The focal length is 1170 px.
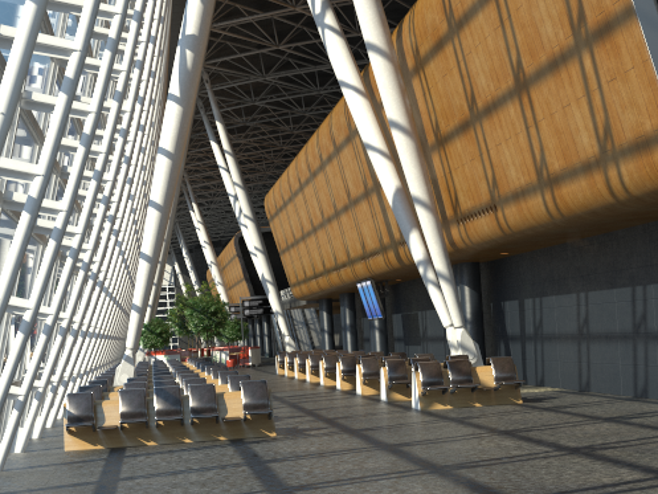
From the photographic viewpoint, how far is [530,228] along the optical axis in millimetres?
21640

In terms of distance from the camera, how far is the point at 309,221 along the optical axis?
1734 inches

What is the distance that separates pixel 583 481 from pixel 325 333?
4246cm

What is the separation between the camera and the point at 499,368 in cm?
2185

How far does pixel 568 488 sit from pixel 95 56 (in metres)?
13.2

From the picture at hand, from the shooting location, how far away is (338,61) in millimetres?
28782

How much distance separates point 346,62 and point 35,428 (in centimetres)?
1275

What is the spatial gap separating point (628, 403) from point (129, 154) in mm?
9632

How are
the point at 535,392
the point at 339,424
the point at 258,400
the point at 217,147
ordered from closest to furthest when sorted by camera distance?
1. the point at 258,400
2. the point at 339,424
3. the point at 535,392
4. the point at 217,147

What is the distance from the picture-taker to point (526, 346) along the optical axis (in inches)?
1079

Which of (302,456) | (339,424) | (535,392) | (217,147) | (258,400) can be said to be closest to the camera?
(302,456)

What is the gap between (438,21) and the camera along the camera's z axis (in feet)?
74.3

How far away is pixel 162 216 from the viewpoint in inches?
981

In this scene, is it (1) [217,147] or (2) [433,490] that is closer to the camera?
(2) [433,490]

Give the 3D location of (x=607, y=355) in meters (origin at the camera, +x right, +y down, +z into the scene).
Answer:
(5.23, 2.08, 22.74)

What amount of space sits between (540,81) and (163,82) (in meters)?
15.2

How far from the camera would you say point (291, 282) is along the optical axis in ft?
177

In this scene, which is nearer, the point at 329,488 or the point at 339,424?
the point at 329,488

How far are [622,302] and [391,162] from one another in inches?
314

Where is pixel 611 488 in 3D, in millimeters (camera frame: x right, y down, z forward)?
(2495, 2153, 10593)

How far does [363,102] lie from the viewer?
2849 cm

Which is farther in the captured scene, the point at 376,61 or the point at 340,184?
the point at 340,184

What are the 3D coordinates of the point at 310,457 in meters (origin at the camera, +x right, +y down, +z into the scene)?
(-0.23, 2.63, 14.48)
